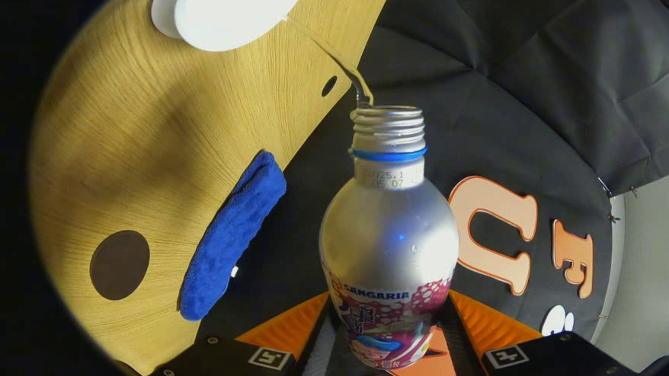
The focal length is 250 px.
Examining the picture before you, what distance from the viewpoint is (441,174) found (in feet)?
1.482

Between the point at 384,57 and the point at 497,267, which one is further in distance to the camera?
the point at 384,57

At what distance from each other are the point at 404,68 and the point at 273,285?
0.606 m

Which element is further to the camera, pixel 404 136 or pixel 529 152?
pixel 529 152

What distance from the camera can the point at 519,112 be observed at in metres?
0.463

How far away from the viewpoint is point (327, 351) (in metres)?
0.103

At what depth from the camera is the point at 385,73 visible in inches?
20.61

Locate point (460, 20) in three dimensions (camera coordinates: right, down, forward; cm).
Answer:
(29.0, -49.3, 41.9)

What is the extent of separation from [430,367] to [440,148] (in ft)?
1.650

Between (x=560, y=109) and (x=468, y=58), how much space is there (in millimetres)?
319

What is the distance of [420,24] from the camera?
48.3 centimetres

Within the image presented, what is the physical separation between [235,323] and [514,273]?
1.875 feet

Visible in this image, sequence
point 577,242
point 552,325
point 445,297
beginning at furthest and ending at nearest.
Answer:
point 577,242
point 552,325
point 445,297

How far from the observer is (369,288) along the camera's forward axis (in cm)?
8.6

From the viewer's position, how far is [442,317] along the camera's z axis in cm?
10.9

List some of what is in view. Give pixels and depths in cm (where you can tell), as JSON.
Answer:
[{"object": "cloth", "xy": [232, 240]}, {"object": "coaster", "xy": [118, 266]}, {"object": "bottle", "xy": [390, 240], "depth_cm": 8.1}]

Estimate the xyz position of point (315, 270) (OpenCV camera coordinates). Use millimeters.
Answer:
(-38, 159, 396)

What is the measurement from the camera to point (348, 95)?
532 millimetres
